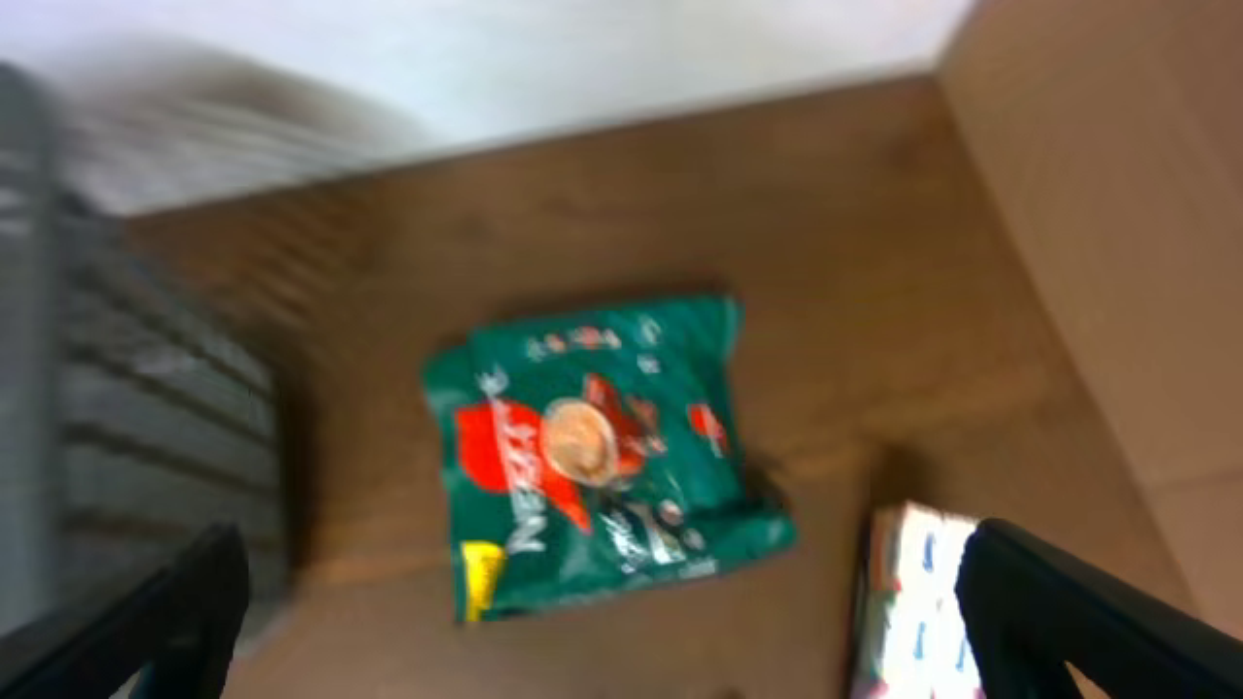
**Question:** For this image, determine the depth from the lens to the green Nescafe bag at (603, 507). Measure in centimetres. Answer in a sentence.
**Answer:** From the viewpoint of this photo, the green Nescafe bag at (603, 507) is 38.8 centimetres away.

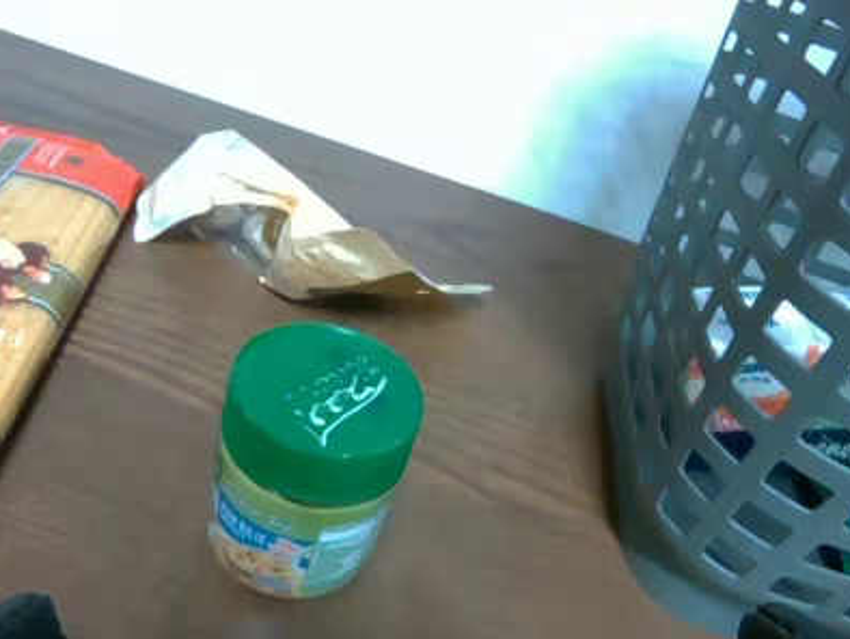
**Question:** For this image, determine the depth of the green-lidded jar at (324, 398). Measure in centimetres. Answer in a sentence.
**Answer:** From the viewpoint of this photo, the green-lidded jar at (324, 398) is 22.7 centimetres away.

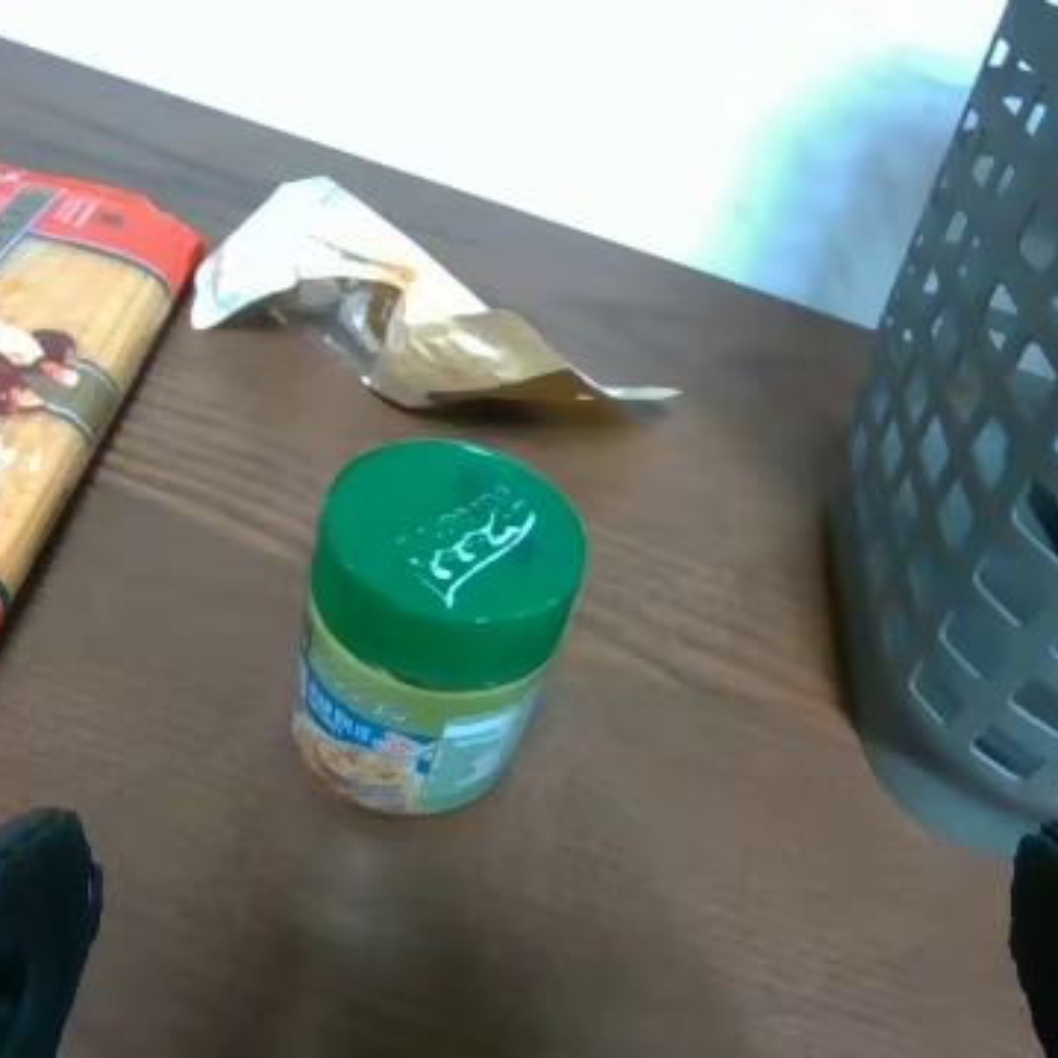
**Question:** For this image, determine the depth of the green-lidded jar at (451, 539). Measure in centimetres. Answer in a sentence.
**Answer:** From the viewpoint of this photo, the green-lidded jar at (451, 539) is 22.7 centimetres away.

